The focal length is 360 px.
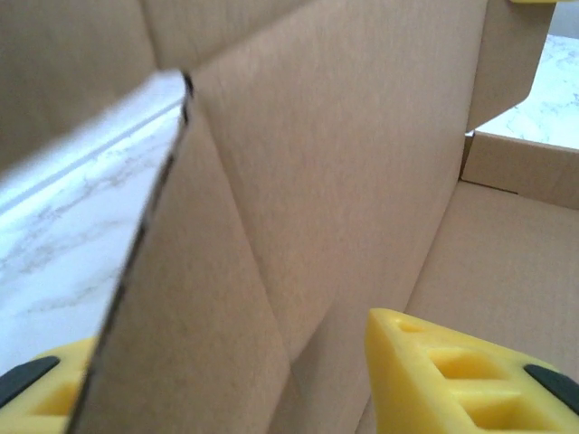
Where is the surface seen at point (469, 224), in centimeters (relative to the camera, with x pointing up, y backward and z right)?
(-0.7, -27.7, 14.3)

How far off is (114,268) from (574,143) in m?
0.462

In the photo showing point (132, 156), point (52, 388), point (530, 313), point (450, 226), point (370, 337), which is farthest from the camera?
point (132, 156)

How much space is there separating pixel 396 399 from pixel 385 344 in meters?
0.011

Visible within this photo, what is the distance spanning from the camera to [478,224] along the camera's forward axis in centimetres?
27.7

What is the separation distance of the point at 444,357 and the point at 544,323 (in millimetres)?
205

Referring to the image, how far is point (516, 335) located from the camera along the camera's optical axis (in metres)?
0.217

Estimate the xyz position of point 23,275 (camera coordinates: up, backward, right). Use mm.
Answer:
(-46, -270, -204)

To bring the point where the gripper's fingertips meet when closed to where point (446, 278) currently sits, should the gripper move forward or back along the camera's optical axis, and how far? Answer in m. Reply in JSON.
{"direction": "forward", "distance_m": 0.148}

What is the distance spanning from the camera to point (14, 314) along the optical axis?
0.247 m

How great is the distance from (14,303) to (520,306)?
35.1 centimetres

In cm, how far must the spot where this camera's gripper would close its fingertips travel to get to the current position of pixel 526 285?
21.8

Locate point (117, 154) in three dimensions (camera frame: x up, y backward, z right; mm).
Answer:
(65, -374, -182)

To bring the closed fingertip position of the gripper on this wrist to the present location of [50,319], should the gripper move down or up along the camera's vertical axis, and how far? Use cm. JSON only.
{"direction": "down", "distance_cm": 4.3}

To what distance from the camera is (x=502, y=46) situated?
25.1cm

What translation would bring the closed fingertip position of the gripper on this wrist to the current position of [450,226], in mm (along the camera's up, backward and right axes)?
(21, -180, 126)

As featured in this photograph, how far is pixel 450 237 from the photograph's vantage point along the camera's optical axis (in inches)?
10.55

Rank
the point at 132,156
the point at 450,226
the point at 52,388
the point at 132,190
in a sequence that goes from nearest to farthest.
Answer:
the point at 52,388 < the point at 450,226 < the point at 132,190 < the point at 132,156

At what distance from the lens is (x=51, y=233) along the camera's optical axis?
0.299 metres

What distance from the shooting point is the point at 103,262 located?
0.907ft

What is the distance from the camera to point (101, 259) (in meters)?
0.279

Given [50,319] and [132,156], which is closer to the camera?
[50,319]

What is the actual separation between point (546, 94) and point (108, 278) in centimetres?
53.2

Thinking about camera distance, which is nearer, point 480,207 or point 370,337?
point 370,337

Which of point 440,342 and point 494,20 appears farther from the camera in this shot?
point 494,20

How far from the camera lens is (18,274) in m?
0.271

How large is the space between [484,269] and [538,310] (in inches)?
1.56
